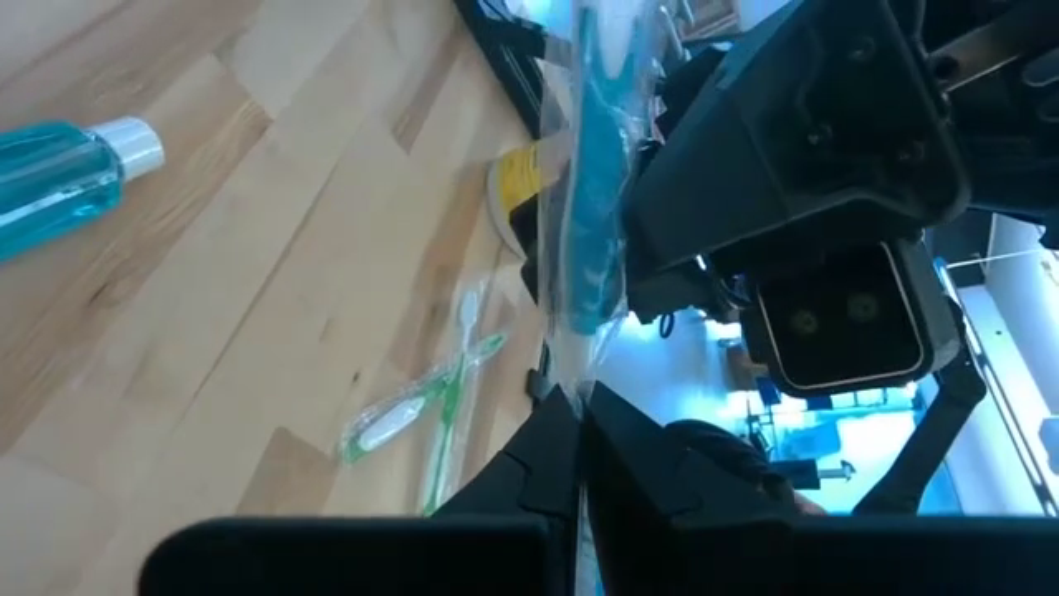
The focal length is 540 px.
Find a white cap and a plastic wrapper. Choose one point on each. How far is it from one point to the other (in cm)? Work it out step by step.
White cap: pixel (126, 133), depth ≈ 21.4 cm
Plastic wrapper: pixel (613, 52), depth ≈ 10.3 cm
Offset across the image ≈ 18.1 cm
Depth offset = 21.4 − 10.3 = 11.1 cm
Total distance = √(offset across the image² + depth offset²) = √(18.1² + 11.1²) = 21.2 cm
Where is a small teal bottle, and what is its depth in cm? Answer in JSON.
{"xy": [68, 164], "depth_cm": 19.5}
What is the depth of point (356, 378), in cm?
32.4
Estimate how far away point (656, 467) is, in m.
0.069
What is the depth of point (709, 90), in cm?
11.6
